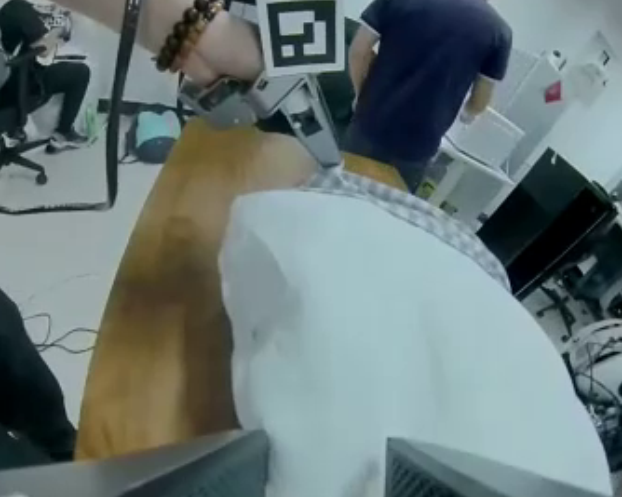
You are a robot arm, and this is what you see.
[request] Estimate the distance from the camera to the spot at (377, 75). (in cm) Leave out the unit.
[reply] 90.3
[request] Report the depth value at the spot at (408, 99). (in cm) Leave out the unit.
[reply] 88.4
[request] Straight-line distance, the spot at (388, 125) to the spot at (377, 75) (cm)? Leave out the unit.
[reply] 17.7
